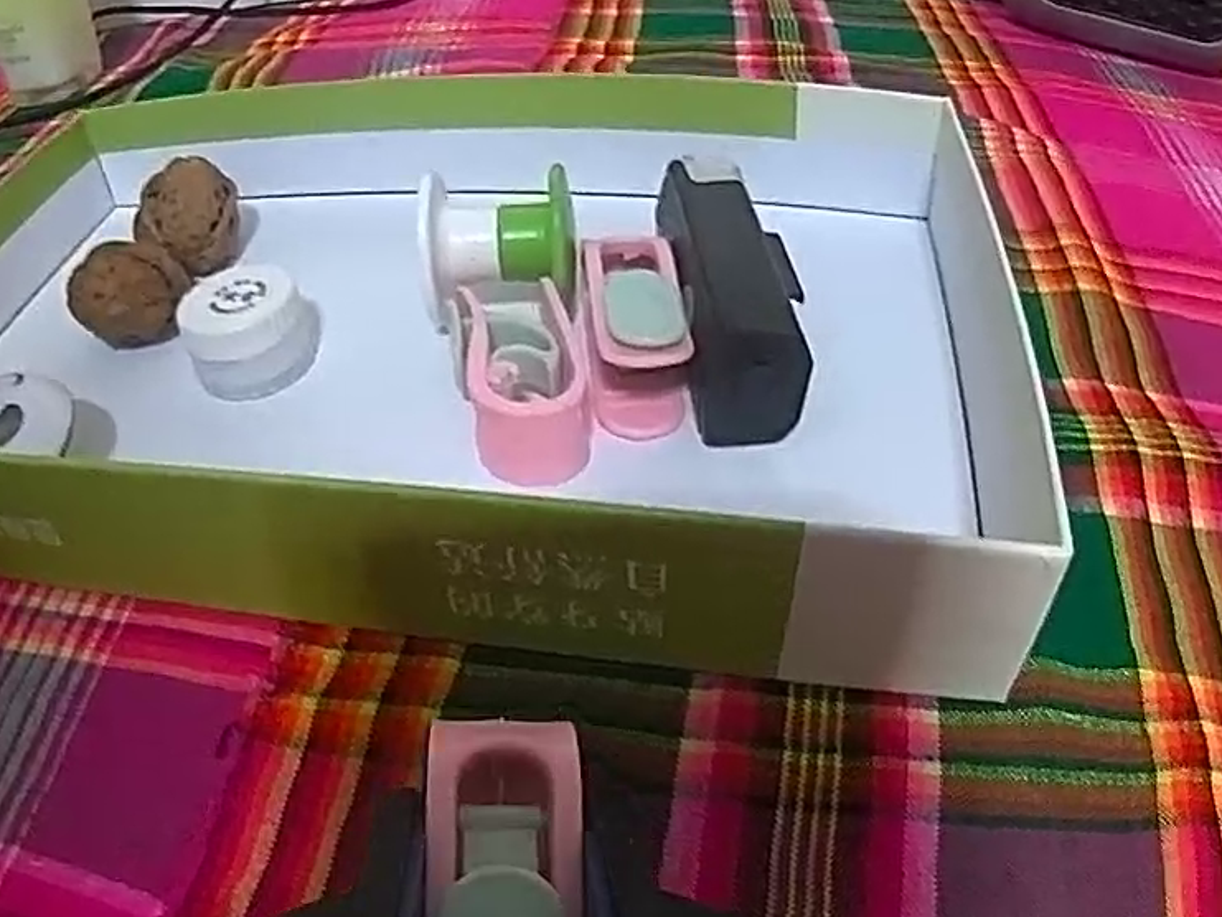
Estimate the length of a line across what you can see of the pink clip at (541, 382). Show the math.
Real size ≈ 2.2 cm
Opposite edges: (464, 391), (590, 377)
Size in pixels = sqrt((590 - 464)^2 + (391 - 377)^2) = 127 px
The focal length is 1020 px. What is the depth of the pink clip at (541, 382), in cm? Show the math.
Depth = focal length * real size / size in pixels = 1020 * 2.2 / 127 = 17.7 cm
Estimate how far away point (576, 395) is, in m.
0.171
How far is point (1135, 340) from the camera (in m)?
0.194
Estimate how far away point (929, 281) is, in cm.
21.0
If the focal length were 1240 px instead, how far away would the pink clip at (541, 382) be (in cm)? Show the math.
Depth = focal length * real size / size in pixels = 1240 * 2.2 / 127 = 21.5 cm
